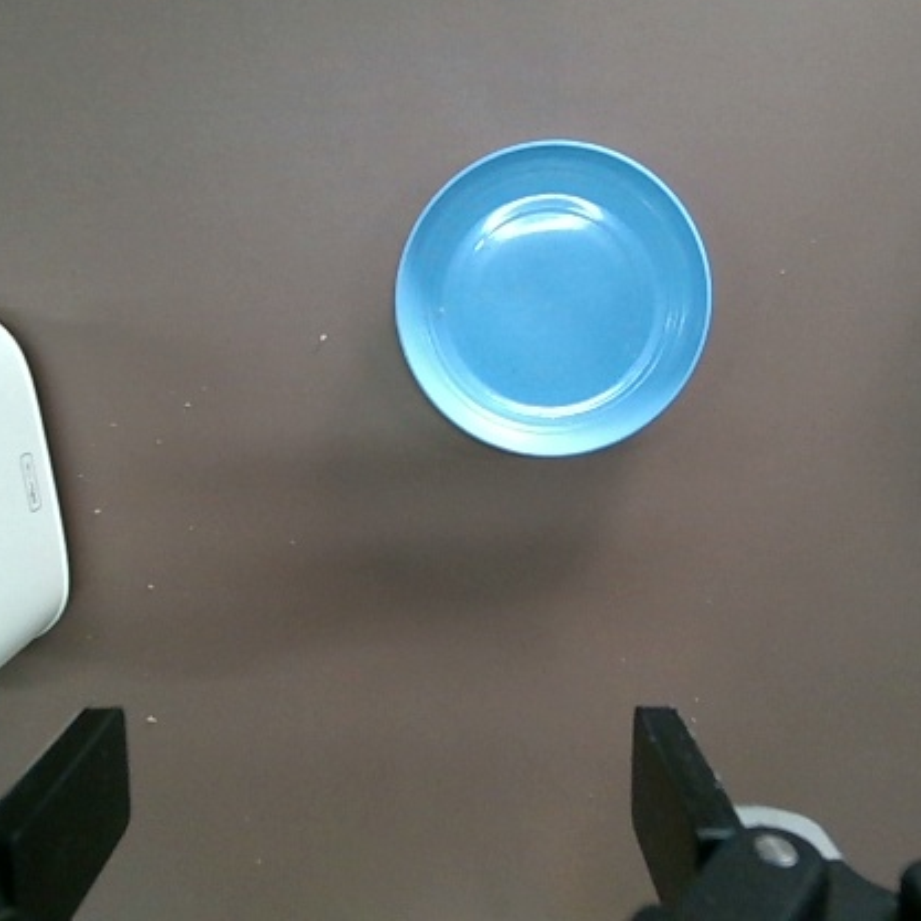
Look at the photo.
- the blue plate @ (555, 270) measured width (cm): 19.7
- the blue plate @ (555, 270) z distance from camera (cm): 55.3
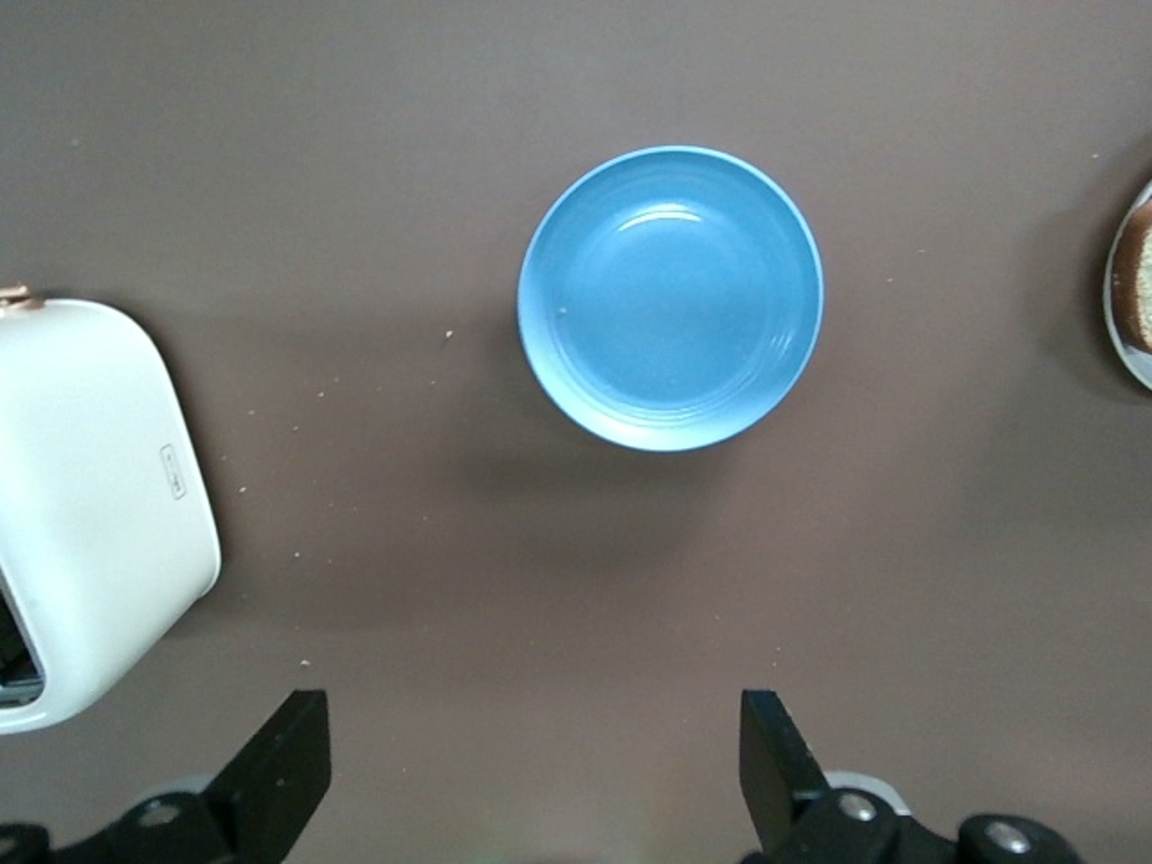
- the bread slice @ (1125, 270) z distance from camera (cm): 43.7
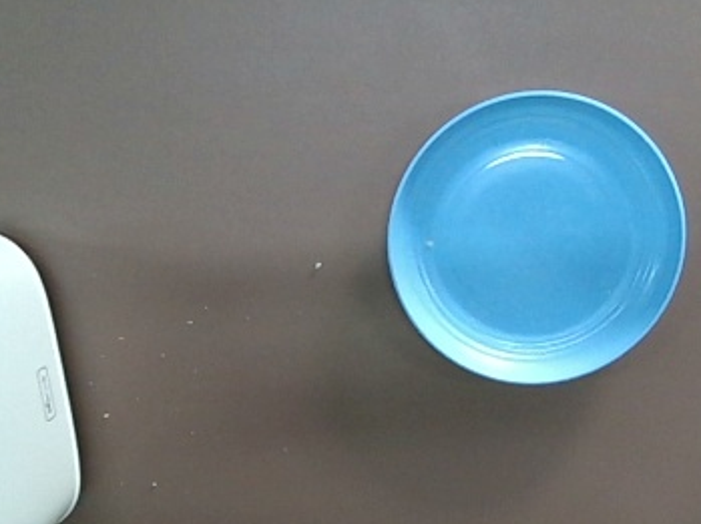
- the blue plate @ (535, 241) z distance from camera (cm): 53.9
